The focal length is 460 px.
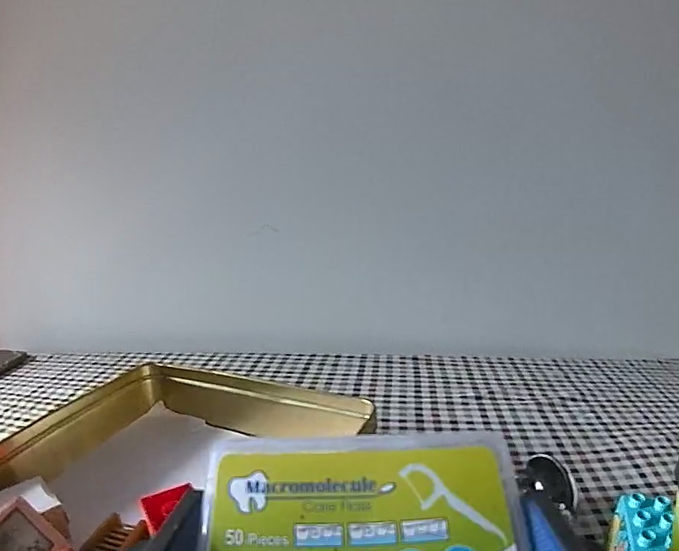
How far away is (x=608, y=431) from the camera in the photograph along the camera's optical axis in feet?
1.054

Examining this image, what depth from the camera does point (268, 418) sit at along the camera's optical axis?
304mm

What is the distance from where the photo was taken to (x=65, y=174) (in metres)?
0.496

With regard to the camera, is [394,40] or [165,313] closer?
[394,40]

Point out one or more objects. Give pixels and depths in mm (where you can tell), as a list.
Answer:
- red brick [164,504]
- comb [104,538]: 181 mm
- checked tabletop [528,403]: 378 mm

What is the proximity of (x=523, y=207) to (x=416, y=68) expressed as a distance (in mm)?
190

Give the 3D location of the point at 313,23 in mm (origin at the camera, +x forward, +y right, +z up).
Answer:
(453, -31, 281)

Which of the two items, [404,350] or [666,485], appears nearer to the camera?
[666,485]

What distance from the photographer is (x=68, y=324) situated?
528mm

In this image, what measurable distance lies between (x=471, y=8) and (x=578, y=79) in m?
0.142

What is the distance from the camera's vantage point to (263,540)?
8.6 centimetres

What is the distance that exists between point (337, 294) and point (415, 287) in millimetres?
86

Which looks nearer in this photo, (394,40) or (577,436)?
(577,436)

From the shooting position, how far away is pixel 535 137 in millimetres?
461

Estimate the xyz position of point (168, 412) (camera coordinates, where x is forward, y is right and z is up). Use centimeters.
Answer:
(33.8, -13.8, -10.4)

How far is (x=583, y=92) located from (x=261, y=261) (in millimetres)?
414

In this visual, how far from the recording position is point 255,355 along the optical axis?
49.4 centimetres

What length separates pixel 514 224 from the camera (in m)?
0.479
